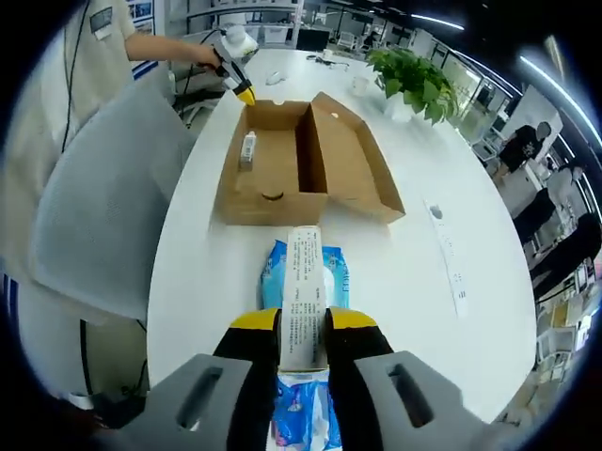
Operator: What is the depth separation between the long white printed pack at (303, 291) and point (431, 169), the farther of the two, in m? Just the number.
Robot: 0.379
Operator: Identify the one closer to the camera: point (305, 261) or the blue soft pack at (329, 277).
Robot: point (305, 261)
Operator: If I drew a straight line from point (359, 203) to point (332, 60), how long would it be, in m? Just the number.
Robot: 1.426
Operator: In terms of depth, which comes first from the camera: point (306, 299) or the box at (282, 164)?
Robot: point (306, 299)
